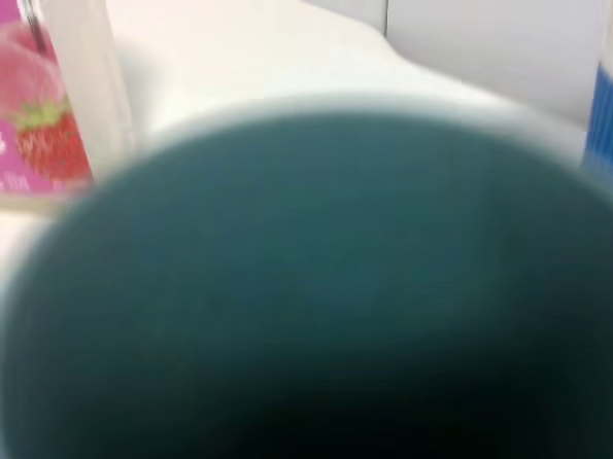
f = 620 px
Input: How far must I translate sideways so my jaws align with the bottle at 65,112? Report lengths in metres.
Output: left 0.10 m
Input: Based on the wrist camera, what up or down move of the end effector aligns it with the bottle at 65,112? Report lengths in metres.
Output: up 0.03 m
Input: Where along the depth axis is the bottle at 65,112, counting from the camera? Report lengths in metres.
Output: 0.22 m
